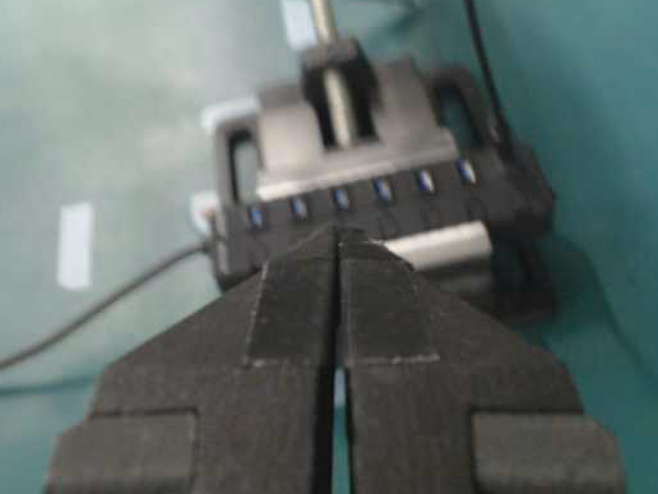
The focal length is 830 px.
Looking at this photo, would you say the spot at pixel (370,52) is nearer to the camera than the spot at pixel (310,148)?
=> No.
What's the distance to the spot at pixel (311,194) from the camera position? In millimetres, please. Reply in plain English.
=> Seen from the camera, the spot at pixel (311,194) lies at a depth of 404 mm.
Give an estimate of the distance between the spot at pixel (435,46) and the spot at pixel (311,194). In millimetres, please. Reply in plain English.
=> Straight-line distance, the spot at pixel (435,46) to the spot at pixel (311,194): 188 mm.
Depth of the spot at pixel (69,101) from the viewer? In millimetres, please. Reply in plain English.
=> The camera is separated from the spot at pixel (69,101) by 565 mm.
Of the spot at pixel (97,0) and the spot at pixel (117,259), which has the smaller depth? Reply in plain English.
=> Weighing the spot at pixel (97,0) against the spot at pixel (117,259) for camera distance, the nearer is the spot at pixel (117,259).
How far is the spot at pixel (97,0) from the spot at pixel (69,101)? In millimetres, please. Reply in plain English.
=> A string stretched from the spot at pixel (97,0) to the spot at pixel (69,101) would measure 111 mm.
